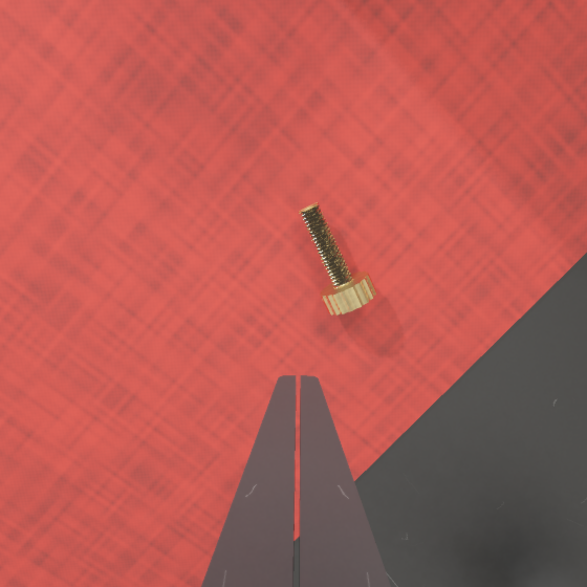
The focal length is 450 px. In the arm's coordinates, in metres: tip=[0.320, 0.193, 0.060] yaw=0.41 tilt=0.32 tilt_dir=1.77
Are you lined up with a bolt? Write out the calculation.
Bolt: at (344, 284)
Where the gripper would land: (286, 310)
Error right in the picture ≈ 0.020 m
Error up in the picture ≈ 0.013 m
Picture right, in the arm's axes = (cos(yaw), sin(yaw)) = (cos(0.41), sin(0.41)) = (0.917, 0.399)
Picture up, in the arm's axes = (-sin(yaw), cos(yaw)) = (-0.399, 0.917)
Move = error right × picture right + error up × picture up = 0.020 × (0.917, 0.399) + 0.013 × (-0.399, 0.917) = (0.013, 0.020) m
Target = tip + move = (0.320, 0.193) + (0.013, 0.020) = (0.333, 0.213) m
Distance to move = √(0.013² + 0.020²) = 0.024 m
Lined up (within 0.02 m)? 0.024 ≥ 0.02, so no
